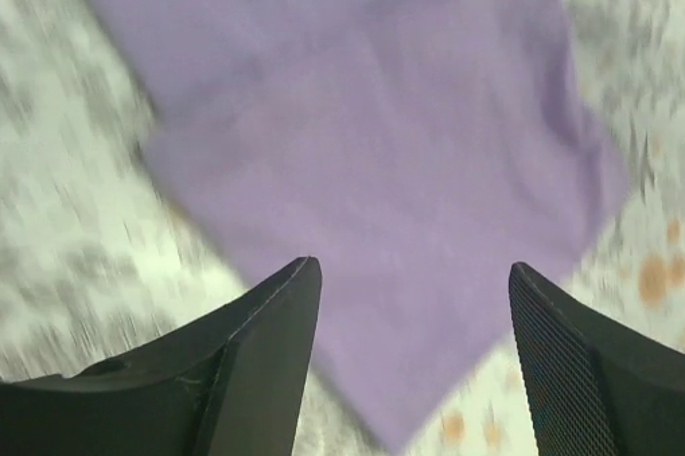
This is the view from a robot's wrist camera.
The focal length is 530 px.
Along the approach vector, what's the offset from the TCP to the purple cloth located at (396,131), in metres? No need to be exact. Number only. 0.16
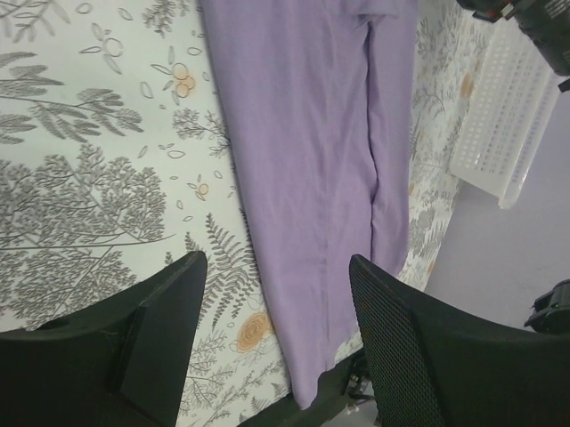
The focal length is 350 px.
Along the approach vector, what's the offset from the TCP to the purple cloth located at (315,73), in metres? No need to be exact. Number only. 0.18
